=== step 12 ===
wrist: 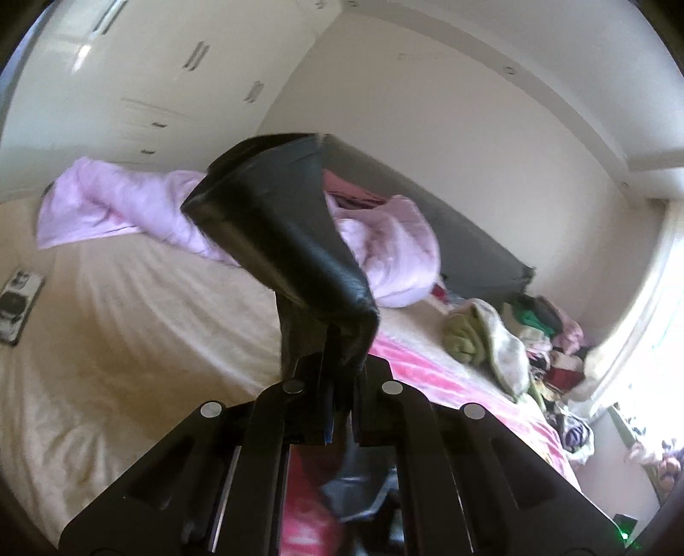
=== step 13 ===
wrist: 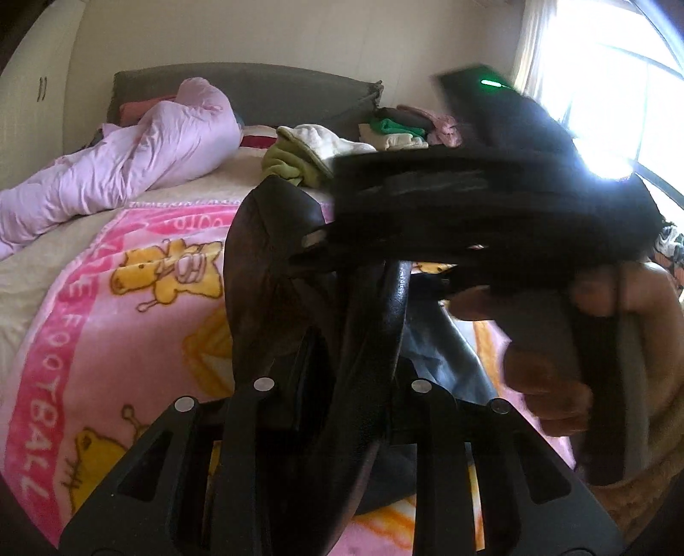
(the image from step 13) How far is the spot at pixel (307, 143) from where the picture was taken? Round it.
The estimated depth of the spot at pixel (307, 143) from the camera is 0.8 m.
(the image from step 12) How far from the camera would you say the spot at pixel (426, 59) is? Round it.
The depth of the spot at pixel (426, 59) is 1.8 m.
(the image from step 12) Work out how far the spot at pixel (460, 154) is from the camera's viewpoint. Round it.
Measured from the camera, the spot at pixel (460, 154) is 2.0 m away.
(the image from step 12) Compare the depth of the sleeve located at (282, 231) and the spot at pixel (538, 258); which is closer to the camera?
Of the two, the sleeve located at (282, 231) and the spot at pixel (538, 258), the one nearest the camera is the sleeve located at (282, 231).
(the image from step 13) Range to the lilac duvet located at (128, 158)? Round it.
The lilac duvet located at (128, 158) has a depth from the camera of 0.5 m.
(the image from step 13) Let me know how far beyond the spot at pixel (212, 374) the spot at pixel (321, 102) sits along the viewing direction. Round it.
The spot at pixel (321, 102) is farther from the camera than the spot at pixel (212, 374) by 1.4 m.
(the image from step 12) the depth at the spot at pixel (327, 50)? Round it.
The depth at the spot at pixel (327, 50) is 2.0 m.
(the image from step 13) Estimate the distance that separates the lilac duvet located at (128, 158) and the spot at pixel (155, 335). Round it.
A straight line from the lilac duvet located at (128, 158) to the spot at pixel (155, 335) would be 0.6 m long.
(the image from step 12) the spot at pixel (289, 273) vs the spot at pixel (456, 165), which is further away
Of the two, the spot at pixel (289, 273) and the spot at pixel (456, 165), the farther is the spot at pixel (456, 165).
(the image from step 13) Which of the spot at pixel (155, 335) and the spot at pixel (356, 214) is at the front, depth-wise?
The nearer to the camera, of the spot at pixel (155, 335) and the spot at pixel (356, 214), is the spot at pixel (356, 214).
